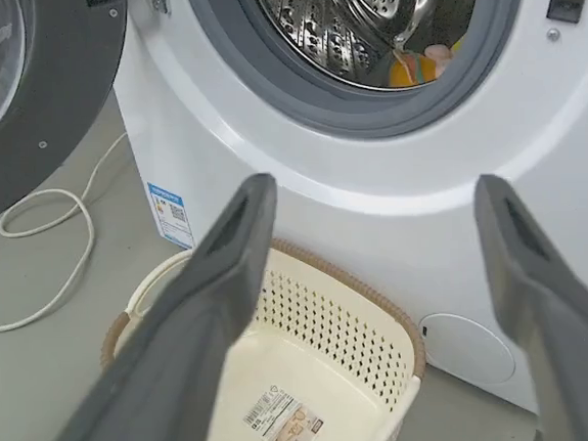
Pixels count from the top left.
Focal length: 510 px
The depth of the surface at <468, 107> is 15.7 in.
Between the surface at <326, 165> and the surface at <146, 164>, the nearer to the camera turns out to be the surface at <326, 165>.
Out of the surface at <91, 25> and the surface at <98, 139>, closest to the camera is the surface at <91, 25>.
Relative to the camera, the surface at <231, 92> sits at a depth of 22.1 in.
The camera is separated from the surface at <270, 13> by 22.7 in.
